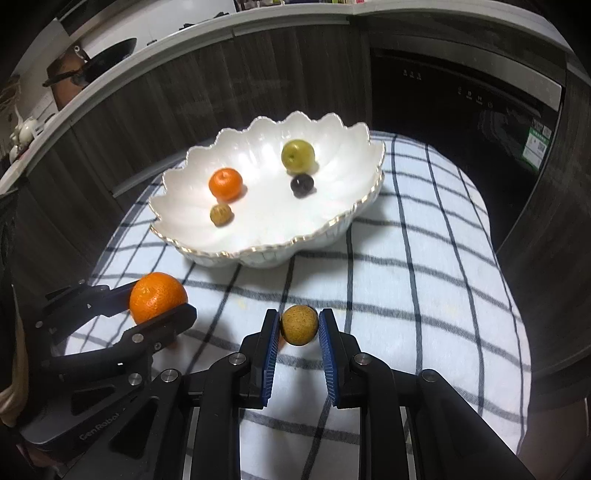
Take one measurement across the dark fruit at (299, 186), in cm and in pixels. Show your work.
Physical size: about 2.8 cm
Endpoints: (292, 190), (313, 179)
Apparent size = sqrt((313 - 292)^2 + (190 - 179)^2) = 24 px
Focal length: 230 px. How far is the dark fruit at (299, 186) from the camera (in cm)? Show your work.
Depth = focal length * physical size / apparent size = 230 * 2.8 / 24 = 26.8 cm
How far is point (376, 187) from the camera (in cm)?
17.6
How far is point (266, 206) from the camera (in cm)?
27.4
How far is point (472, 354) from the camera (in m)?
0.131
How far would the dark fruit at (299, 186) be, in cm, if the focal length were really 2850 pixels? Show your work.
Depth = focal length * physical size / apparent size = 2850 * 2.8 / 24 = 332.5 cm
